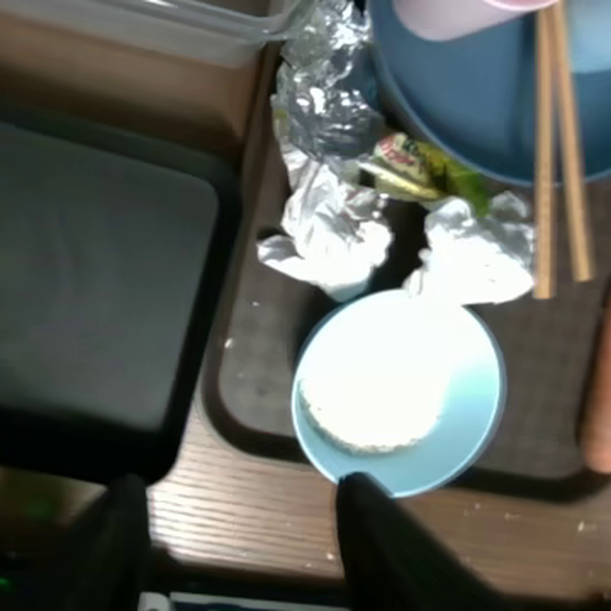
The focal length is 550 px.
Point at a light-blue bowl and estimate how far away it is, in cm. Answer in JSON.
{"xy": [370, 330], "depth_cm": 33.1}
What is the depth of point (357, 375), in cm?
33.3
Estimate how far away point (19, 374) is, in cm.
32.3
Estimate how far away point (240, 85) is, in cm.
31.2
